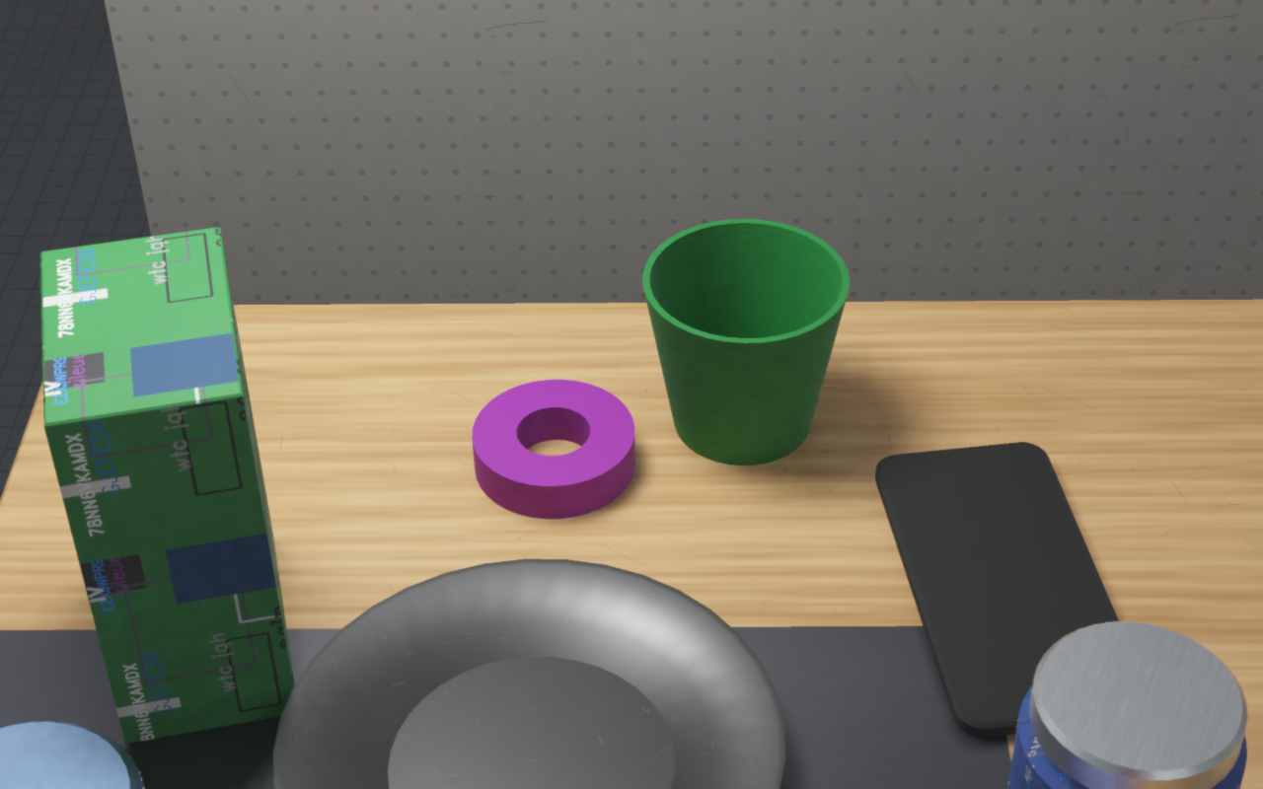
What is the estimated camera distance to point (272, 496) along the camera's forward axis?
0.906 m

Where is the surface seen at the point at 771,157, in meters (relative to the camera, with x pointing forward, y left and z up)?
(1.177, -0.078, 0.133)

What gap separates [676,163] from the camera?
3.873 ft

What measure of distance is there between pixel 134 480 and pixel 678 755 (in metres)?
0.225

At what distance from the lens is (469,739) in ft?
2.602

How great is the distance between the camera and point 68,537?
2.913 feet

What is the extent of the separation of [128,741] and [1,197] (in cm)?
196.0

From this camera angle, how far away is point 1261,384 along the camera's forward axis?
0.953 m

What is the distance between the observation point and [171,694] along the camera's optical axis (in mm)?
787

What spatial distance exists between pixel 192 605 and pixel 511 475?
170 mm

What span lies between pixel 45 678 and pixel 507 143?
18.04 inches

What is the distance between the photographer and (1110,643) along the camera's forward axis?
69.5cm

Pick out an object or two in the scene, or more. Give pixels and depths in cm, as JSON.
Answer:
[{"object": "phone", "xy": [990, 570], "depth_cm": 85.2}]

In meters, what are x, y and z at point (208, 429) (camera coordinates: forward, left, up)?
(0.712, 0.143, -0.012)

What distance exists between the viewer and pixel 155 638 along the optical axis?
0.767 m

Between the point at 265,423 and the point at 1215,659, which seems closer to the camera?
the point at 1215,659

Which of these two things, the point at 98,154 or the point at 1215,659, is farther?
the point at 98,154
